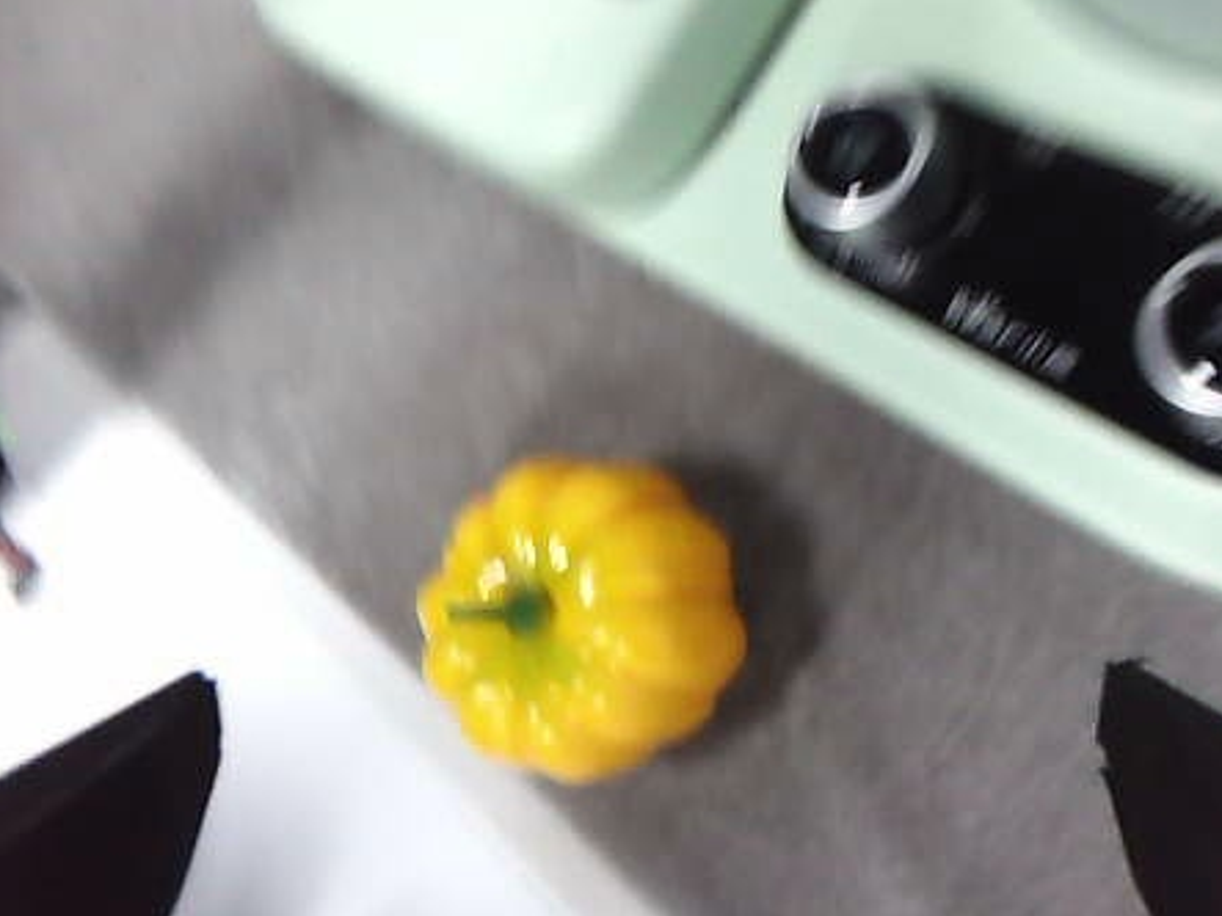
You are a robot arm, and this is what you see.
Does the width of the pumpkin located at x=577, y=616 exceed 20 centimeters?
A. Yes
B. No
B. No
Camera-to-pumpkin located at x=577, y=616 range?
A. 9.1 centimeters
B. 16.4 centimeters
C. 29.6 centimeters
C. 29.6 centimeters
